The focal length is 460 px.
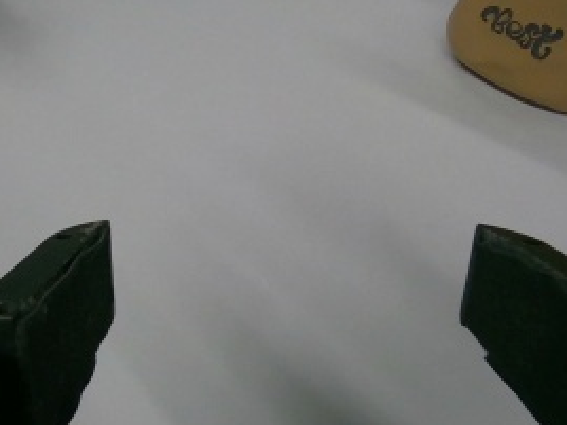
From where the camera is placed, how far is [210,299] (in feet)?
0.550

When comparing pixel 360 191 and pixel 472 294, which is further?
pixel 360 191

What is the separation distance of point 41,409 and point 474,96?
0.681 feet

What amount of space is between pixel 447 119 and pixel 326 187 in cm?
6.3

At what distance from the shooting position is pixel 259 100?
0.739 feet

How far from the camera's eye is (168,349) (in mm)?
158

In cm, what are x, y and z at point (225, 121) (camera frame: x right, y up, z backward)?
(-2.8, 4.4, -22.0)

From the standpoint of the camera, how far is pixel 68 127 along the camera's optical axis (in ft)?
0.762

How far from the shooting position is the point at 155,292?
0.172 m

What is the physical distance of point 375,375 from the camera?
147 mm

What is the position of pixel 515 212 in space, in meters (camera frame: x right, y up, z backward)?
(0.084, 0.000, -0.176)

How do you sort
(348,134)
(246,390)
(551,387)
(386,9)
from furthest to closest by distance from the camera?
(386,9)
(348,134)
(246,390)
(551,387)

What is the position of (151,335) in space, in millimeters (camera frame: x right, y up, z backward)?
(-48, -44, -162)

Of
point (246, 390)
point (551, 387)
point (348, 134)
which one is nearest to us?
point (551, 387)

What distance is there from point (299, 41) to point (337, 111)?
0.192 ft

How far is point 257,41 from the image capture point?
0.253 metres

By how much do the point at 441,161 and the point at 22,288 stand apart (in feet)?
0.547

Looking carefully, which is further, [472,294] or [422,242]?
[422,242]

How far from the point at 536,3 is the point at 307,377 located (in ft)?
0.522

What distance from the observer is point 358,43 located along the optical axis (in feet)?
0.794

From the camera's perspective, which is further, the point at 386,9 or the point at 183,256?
the point at 386,9

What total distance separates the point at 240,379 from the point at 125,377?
4.0 cm

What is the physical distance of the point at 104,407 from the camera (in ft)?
0.490
